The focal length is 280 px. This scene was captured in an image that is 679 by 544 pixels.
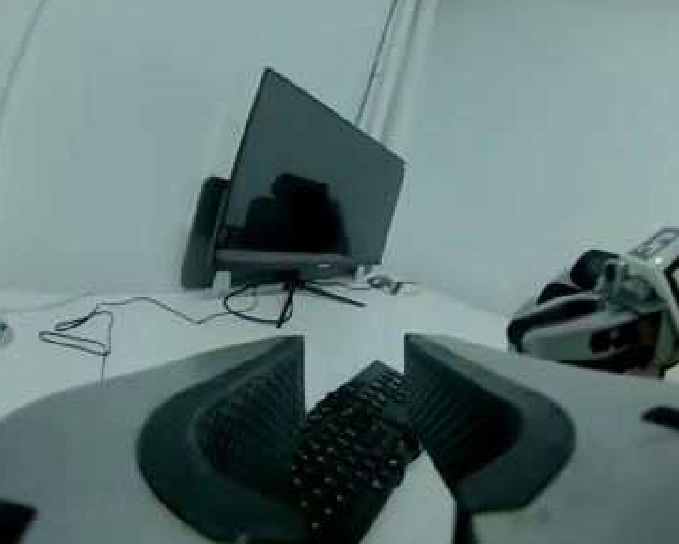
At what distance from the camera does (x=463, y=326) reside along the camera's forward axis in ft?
3.023

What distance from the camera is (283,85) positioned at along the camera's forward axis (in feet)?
1.428

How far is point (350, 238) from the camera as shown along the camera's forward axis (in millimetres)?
803

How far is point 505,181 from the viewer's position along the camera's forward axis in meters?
1.103

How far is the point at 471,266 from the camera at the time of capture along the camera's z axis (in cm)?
122.9

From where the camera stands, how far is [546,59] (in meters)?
0.897

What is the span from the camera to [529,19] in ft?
2.898

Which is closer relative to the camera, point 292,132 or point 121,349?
point 121,349

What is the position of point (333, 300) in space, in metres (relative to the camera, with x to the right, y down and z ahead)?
(-0.016, 0.083, 0.842)

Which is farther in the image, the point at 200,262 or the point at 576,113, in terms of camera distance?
the point at 576,113

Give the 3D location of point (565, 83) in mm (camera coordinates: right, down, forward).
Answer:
(1060, -806, 882)

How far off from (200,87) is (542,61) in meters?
1.482

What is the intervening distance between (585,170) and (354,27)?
3.788 feet

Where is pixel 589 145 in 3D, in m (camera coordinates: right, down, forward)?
(1.102, -0.483, 0.890)

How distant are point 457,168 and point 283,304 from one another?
40.00 inches

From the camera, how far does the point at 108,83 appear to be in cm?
36.4

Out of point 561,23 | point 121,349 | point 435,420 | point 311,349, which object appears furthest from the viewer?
point 561,23

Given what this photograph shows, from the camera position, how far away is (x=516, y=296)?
1144mm

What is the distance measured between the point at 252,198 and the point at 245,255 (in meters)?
0.112

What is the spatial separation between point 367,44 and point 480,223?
3.042 ft

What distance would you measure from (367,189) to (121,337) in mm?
665

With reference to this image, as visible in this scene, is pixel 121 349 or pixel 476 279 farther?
pixel 476 279

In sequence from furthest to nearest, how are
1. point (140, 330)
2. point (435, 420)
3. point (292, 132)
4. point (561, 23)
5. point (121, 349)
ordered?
point (561, 23), point (292, 132), point (140, 330), point (121, 349), point (435, 420)
